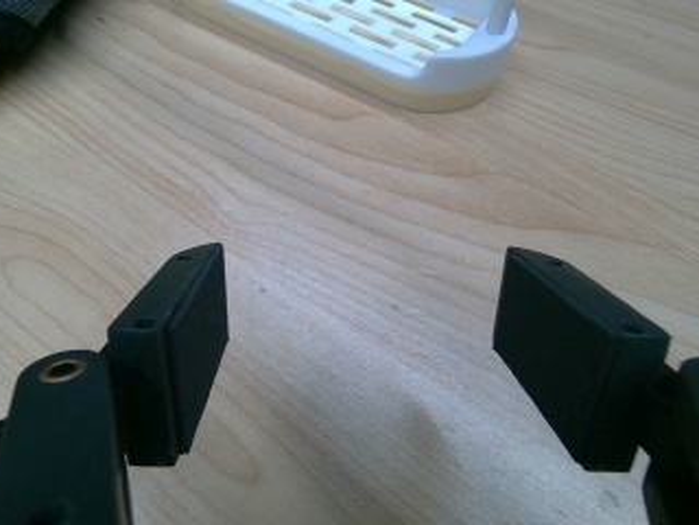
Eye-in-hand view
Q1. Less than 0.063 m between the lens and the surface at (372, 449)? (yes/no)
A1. No

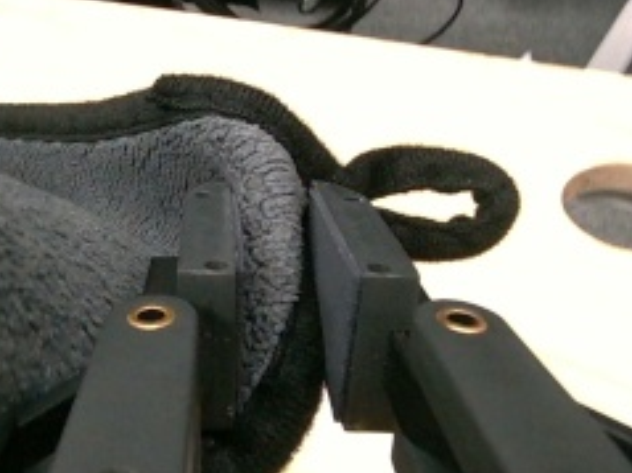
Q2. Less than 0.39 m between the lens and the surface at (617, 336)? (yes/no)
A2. Yes

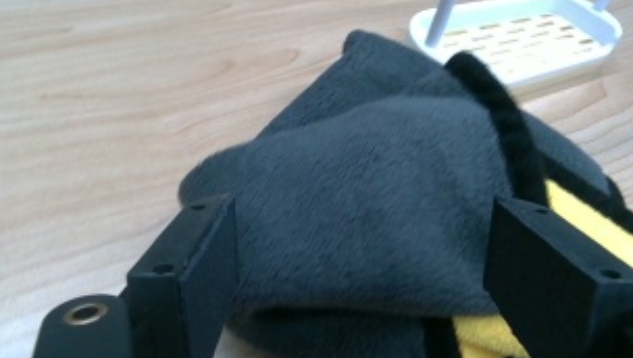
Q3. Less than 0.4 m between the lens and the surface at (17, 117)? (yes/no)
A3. Yes

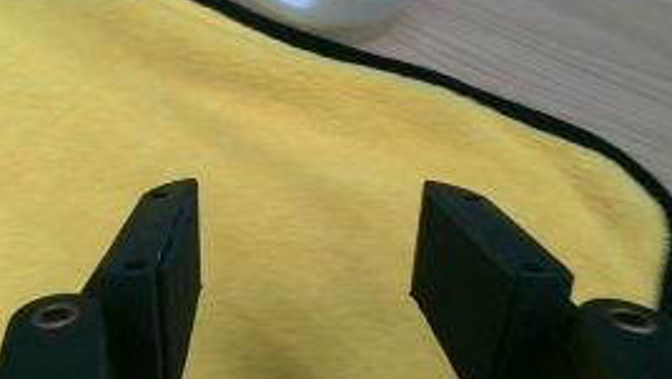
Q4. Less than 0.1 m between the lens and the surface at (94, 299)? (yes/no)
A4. Yes

